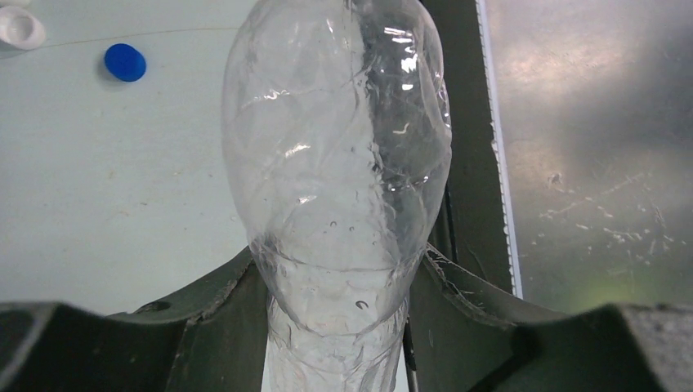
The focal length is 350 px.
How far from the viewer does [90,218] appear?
1.006 ft

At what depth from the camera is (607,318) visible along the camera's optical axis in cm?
4.0

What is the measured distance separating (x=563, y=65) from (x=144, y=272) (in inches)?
18.56

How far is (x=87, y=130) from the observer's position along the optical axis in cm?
30.6

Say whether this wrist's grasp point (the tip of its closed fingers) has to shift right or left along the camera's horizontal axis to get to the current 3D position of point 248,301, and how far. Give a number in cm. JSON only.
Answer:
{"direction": "left", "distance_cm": 2.5}

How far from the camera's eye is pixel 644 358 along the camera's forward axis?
0.117ft

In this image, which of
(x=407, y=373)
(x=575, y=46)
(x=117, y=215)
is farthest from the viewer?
(x=575, y=46)

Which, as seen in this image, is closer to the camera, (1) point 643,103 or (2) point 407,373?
(2) point 407,373

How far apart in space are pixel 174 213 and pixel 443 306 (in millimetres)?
293

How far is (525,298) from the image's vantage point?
1.211 feet

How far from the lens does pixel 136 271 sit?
313 millimetres

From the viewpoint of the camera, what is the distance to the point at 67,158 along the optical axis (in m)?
0.304

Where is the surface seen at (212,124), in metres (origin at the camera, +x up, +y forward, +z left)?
(0.067, 0.323, 0.126)

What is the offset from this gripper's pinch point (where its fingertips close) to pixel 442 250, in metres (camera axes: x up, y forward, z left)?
(-0.037, 0.207, -0.097)

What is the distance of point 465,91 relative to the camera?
35.7 cm

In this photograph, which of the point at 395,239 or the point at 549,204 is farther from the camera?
the point at 549,204

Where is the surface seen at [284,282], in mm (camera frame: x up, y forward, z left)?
(-23, 95, 17)

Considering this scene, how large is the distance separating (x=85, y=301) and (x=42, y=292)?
0.035 metres

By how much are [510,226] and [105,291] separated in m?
0.393

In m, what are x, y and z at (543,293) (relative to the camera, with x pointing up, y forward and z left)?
(-0.103, 0.371, -0.207)

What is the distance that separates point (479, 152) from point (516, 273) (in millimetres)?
133

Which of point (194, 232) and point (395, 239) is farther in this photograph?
point (194, 232)

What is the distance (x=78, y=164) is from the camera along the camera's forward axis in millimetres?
305

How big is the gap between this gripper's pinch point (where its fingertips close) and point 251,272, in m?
0.055

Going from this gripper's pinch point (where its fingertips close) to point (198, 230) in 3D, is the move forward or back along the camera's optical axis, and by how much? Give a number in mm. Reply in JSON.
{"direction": "forward", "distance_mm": 172}

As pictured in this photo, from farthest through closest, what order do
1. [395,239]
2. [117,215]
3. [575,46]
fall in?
1. [575,46]
2. [117,215]
3. [395,239]
